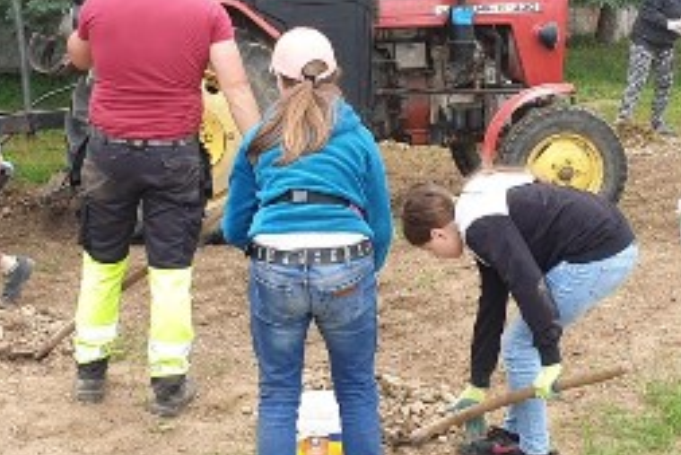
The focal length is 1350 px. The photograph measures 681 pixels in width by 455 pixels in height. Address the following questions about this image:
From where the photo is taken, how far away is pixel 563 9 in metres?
8.55

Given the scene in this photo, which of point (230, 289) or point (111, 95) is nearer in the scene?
point (111, 95)

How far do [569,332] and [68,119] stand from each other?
3196mm

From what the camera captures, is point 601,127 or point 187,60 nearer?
point 187,60

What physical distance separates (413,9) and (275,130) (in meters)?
4.54

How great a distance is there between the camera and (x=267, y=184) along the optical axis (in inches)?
154

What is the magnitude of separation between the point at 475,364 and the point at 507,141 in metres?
3.32

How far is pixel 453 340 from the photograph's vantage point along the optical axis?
19.9ft

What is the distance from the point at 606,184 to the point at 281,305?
14.6 ft

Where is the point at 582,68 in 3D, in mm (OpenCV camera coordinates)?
(2808, -1849, 15699)

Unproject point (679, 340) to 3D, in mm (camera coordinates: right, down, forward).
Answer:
(1475, 488, 5988)

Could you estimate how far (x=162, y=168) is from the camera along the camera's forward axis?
5.02 meters

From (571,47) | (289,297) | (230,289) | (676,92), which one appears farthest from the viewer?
(571,47)

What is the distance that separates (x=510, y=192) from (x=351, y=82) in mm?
3754

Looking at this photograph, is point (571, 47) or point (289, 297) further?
point (571, 47)

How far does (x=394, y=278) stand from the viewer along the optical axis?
7.19 m

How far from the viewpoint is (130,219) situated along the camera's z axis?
5.17 meters

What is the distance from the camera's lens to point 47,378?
18.5ft

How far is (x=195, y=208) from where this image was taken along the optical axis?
516 cm

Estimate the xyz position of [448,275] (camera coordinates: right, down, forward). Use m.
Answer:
(0.57, 0.25, 7.20)

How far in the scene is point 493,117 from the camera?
8.13 metres

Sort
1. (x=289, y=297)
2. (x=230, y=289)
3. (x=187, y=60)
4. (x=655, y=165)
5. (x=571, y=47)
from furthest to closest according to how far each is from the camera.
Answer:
1. (x=571, y=47)
2. (x=655, y=165)
3. (x=230, y=289)
4. (x=187, y=60)
5. (x=289, y=297)

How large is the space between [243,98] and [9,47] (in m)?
10.3
